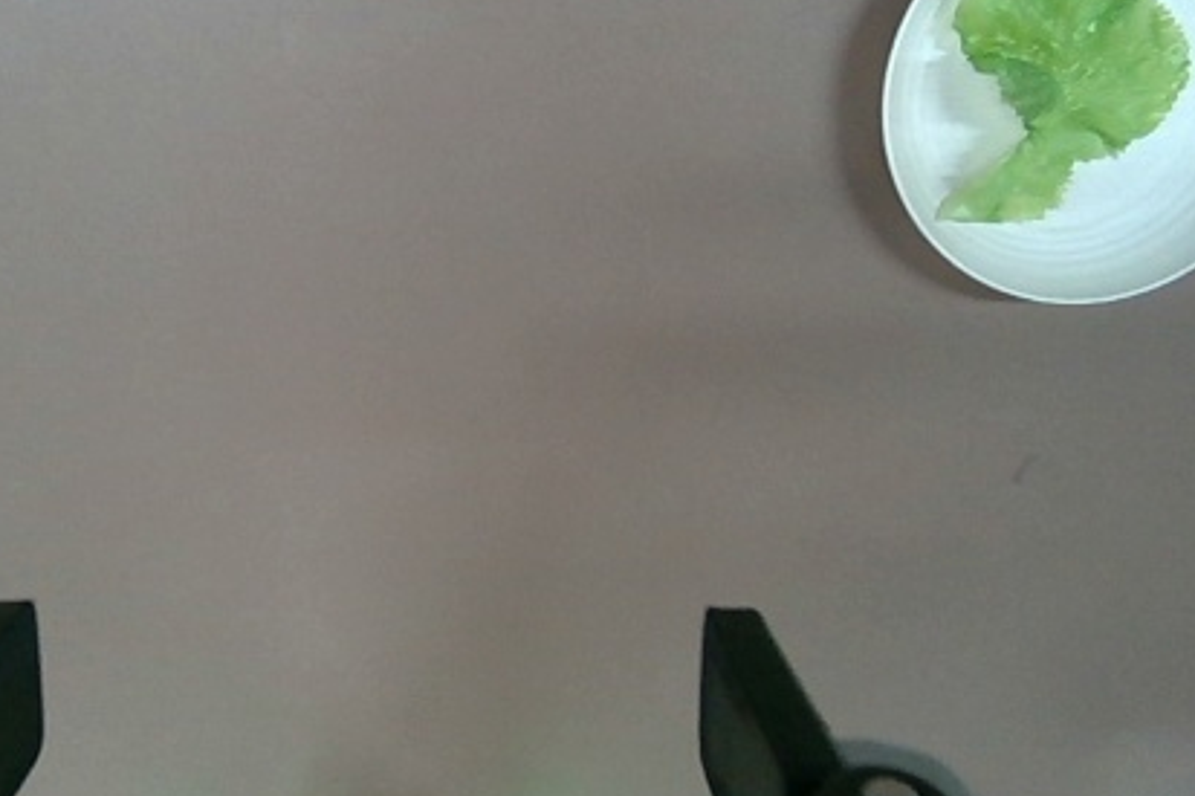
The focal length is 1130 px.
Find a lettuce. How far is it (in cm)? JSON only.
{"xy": [1069, 62], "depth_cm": 60.0}
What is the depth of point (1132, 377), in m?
0.655
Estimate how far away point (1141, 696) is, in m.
0.695
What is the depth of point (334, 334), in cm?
65.7
